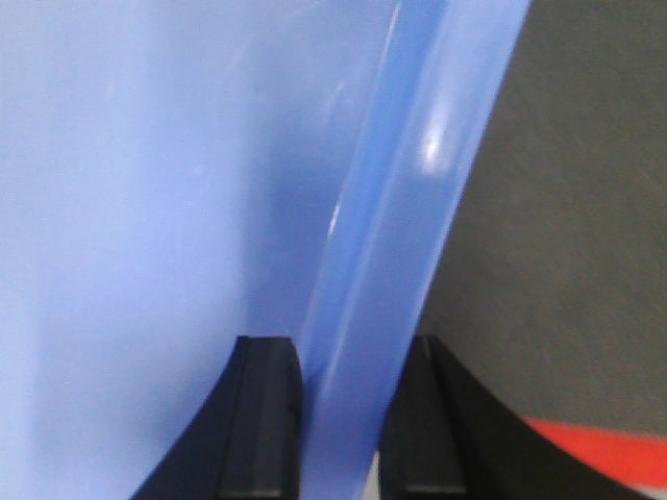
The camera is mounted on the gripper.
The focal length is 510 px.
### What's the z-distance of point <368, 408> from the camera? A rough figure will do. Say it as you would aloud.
nine centimetres

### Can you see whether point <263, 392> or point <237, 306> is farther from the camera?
point <237, 306>

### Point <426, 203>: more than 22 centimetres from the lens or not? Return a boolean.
false

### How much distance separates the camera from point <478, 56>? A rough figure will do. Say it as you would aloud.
ten centimetres

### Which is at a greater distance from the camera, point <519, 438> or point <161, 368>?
point <161, 368>

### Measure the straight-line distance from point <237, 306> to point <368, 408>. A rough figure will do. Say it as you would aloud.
seven centimetres

